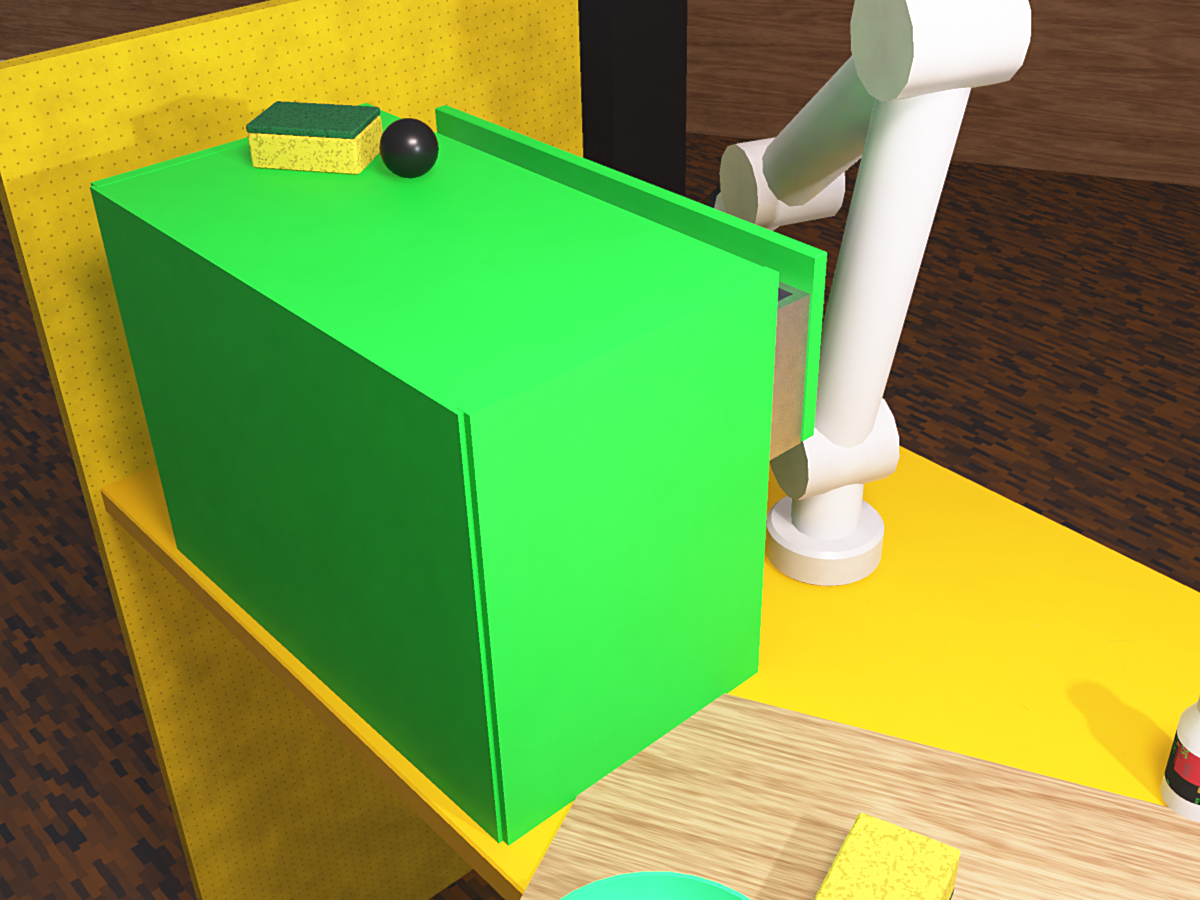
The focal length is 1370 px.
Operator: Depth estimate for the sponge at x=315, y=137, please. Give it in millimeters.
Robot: 1000 millimetres
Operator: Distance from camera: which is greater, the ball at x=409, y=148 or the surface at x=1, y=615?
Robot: the surface at x=1, y=615
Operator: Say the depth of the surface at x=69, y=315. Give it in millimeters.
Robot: 1179 millimetres
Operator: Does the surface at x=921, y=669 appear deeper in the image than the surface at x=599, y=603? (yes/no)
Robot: yes
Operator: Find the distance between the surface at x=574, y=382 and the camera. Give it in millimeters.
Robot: 767 millimetres
